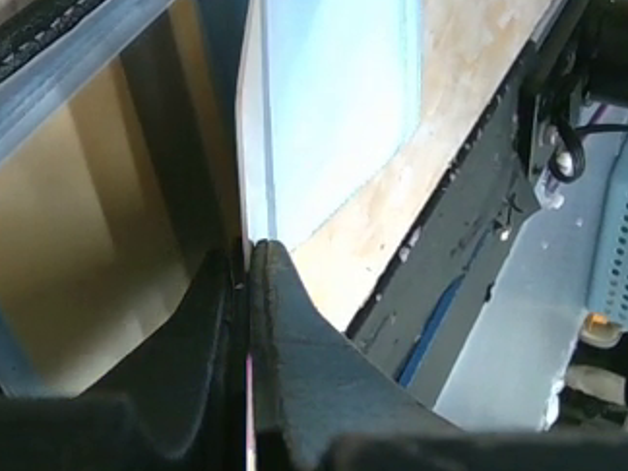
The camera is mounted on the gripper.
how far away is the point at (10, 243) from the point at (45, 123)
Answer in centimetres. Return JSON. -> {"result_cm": 2}
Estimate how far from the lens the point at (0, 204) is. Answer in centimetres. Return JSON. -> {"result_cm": 11}
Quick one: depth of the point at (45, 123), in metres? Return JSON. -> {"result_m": 0.12}
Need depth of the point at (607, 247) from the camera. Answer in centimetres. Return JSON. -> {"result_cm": 86}
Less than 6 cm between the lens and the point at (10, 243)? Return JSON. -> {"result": false}
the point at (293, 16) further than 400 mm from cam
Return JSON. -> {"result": false}
